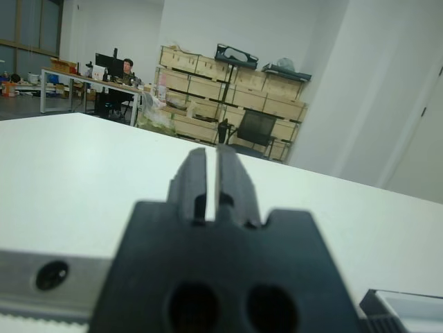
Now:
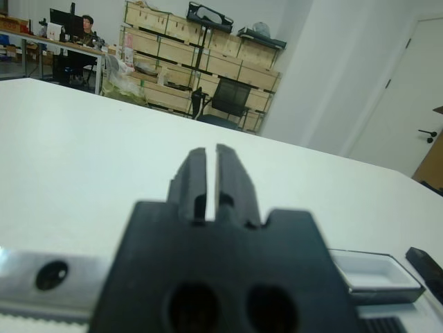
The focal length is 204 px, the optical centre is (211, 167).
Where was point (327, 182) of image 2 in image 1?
[371, 217]
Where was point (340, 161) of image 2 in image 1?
[381, 194]
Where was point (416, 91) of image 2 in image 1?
out of view
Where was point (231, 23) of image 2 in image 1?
[256, 60]
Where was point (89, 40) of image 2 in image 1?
[128, 80]
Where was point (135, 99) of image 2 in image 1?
[165, 130]
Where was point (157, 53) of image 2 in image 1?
[187, 90]
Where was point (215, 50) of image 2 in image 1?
[241, 85]
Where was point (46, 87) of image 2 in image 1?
[92, 120]
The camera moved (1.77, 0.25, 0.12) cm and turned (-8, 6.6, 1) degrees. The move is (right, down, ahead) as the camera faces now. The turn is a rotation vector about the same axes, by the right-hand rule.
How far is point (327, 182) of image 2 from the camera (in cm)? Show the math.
In image 1: (371, 217)
Lens distortion: small
With the camera's turn undone = (371, 217) rotated by (8, -6.6, -1) degrees = (334, 183)
Shift in x = 334 − 327 = 7 px, too small to triangulate
Depth ≈ 48.2 cm
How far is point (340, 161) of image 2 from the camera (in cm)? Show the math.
In image 1: (381, 194)
Lens distortion: small
With the camera's turn undone = (381, 194) rotated by (8, -6.6, -1) degrees = (344, 162)
Shift in x = 344 − 340 = 4 px, too small to triangulate
Depth ≈ 70.3 cm
